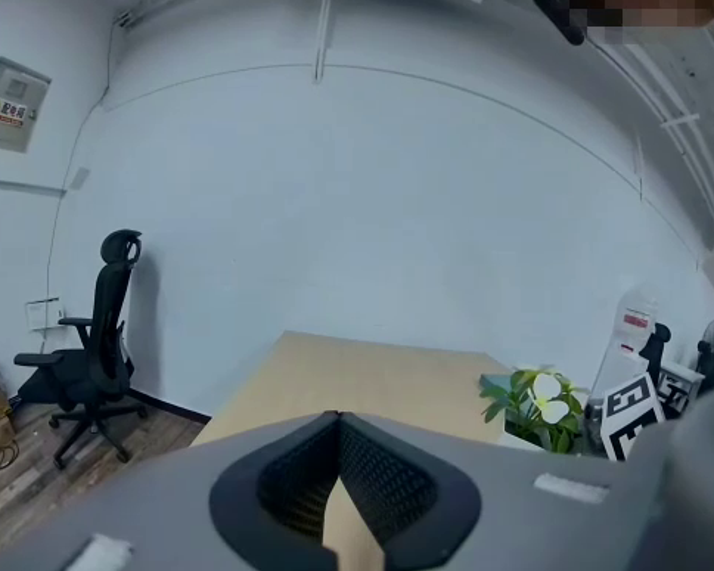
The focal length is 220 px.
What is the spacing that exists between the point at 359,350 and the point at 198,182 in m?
1.091

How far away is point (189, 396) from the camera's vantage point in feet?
3.241

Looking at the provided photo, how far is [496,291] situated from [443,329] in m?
0.327

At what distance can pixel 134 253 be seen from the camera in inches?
30.44

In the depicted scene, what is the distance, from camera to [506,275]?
100.7cm

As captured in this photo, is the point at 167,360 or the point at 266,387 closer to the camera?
the point at 266,387

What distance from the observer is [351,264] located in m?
0.967

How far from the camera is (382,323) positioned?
997 mm

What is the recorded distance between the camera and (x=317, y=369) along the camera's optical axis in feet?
2.061

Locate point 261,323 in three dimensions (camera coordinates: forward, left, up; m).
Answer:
(0.972, 0.444, -0.176)

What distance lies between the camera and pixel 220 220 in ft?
3.011

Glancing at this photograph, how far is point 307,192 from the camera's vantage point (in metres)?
0.929

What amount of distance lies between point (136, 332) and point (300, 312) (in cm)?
104.3

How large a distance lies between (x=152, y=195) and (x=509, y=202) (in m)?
1.813

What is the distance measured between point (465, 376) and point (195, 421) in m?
1.477

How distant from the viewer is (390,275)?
3.212ft

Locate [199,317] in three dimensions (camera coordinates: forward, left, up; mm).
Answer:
(952, 785, -151)

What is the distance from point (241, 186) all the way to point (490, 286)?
1.252 meters

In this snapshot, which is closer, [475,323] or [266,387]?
[266,387]

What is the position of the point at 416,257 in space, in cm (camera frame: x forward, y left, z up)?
(97.7, -26.2, 12.5)
